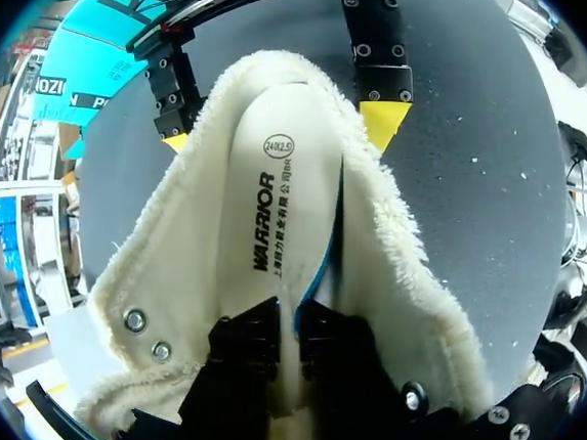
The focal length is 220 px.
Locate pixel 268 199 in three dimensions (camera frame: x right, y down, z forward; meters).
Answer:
(-0.011, -0.009, 0.095)

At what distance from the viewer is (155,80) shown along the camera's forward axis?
0.243ft

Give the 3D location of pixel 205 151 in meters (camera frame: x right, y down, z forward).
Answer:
(-0.037, -0.029, 0.082)

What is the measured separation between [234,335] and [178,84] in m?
0.11

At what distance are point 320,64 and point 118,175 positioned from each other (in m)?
0.25

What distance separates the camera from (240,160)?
9.5cm

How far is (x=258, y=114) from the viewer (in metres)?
0.09

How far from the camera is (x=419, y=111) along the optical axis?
0.10m

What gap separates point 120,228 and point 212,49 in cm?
22.4

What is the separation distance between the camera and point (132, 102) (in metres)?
0.19

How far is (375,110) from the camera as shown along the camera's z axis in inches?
2.69

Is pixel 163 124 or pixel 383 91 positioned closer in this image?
pixel 383 91

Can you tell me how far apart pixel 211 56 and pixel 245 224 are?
6.47 inches

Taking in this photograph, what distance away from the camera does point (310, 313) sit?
8.5 cm

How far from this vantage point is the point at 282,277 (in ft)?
0.32

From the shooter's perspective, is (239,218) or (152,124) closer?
(239,218)

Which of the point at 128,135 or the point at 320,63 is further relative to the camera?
the point at 128,135
